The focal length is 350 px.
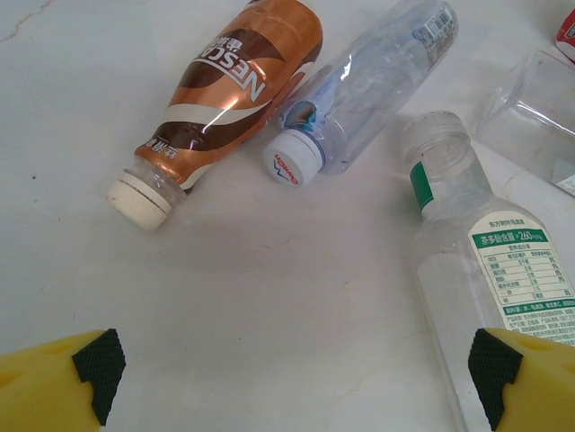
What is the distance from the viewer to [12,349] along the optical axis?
168 mm

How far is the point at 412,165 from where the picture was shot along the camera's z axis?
218 mm

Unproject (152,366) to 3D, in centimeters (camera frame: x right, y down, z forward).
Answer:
(-6.8, 7.5, 17.5)

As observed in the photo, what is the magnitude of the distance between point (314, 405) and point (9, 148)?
22.7 cm

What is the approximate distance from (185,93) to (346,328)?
0.514 feet

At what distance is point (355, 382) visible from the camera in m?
0.188

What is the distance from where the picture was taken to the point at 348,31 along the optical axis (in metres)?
0.300

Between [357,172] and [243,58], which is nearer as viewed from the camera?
[243,58]

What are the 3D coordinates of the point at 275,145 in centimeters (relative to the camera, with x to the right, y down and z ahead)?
(-0.7, -3.9, 19.5)

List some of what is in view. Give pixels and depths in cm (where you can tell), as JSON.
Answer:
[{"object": "green-labelled bottle", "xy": [503, 270], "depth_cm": 15.9}, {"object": "clear blue-capped bottle", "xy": [359, 90]}, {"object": "brown bottle", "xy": [238, 90], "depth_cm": 18.9}]

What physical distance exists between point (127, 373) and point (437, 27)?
0.283 m

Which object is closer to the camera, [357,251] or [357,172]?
[357,251]

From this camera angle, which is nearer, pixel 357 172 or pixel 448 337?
pixel 448 337

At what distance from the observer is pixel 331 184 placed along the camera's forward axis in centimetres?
23.5

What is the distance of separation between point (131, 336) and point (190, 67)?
14.7 cm

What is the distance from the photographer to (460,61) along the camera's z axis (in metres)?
0.310

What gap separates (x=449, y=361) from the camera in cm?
20.0

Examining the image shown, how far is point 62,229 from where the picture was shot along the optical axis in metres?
0.194
